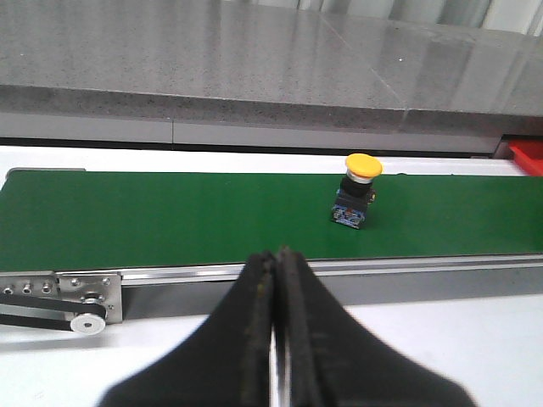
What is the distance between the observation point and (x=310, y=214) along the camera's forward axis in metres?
0.46

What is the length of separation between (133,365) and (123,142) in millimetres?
374

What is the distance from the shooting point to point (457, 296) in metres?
0.49

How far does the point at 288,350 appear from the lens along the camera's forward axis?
8.2cm

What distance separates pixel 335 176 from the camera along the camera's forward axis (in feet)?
1.74

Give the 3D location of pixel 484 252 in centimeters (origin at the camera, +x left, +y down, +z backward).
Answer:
(-22.8, 7.2, -44.9)

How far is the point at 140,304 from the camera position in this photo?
1.387 ft

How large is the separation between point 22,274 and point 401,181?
1.408 feet

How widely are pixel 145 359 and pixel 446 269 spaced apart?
31.9 centimetres

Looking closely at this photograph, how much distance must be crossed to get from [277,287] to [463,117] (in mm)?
697

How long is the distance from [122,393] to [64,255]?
0.35 meters

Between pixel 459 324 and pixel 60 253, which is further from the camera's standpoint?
pixel 459 324

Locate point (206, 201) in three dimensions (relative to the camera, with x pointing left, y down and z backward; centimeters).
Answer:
(7.2, 1.8, -45.7)

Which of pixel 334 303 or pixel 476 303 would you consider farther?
pixel 476 303

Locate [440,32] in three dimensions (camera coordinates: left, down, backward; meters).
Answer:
(-0.475, -0.430, -1.183)

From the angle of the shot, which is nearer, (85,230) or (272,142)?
(85,230)

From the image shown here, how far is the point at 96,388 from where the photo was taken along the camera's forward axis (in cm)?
34.9

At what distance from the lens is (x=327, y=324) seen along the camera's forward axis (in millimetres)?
78

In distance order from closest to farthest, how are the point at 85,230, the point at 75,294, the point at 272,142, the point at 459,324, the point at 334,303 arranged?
the point at 334,303
the point at 75,294
the point at 85,230
the point at 459,324
the point at 272,142

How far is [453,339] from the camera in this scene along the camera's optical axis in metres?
0.44

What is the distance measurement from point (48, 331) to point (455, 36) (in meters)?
1.20

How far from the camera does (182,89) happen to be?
62.3 cm

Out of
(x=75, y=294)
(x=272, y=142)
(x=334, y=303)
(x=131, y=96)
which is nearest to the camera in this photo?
(x=334, y=303)
